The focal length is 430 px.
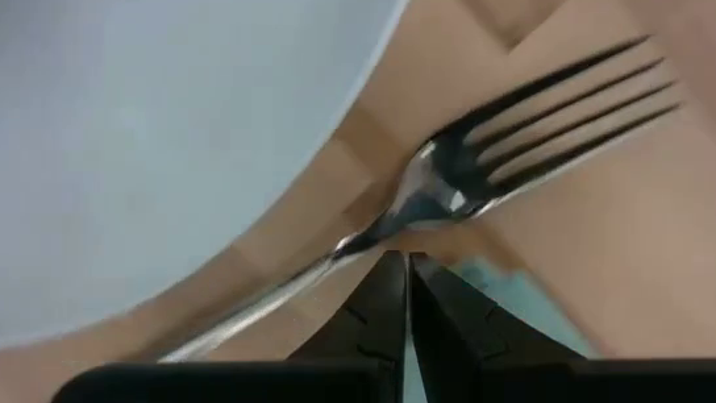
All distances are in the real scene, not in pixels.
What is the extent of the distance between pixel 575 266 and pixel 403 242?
0.155ft

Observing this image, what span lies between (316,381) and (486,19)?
9.3 cm

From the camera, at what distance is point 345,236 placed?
117 millimetres

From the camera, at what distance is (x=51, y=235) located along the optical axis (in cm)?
11.7

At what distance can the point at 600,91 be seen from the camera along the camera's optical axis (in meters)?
0.101

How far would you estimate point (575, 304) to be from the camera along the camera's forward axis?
0.116 metres

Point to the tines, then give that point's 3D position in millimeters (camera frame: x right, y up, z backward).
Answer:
(575, 106), at (54, 23, -102)

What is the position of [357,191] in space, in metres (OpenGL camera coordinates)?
(0.000, 0.003, -0.113)

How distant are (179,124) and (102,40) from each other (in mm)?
27

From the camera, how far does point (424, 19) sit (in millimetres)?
100

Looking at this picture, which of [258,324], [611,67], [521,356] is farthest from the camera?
[258,324]

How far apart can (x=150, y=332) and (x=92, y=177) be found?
49 mm

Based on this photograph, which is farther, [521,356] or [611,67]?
[611,67]

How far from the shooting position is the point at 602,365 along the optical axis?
0.038 metres

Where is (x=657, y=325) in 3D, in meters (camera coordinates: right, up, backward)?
(0.084, -0.035, -0.116)

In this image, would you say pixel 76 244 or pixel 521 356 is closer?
pixel 521 356

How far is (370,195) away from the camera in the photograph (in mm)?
113

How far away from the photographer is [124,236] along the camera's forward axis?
0.374ft
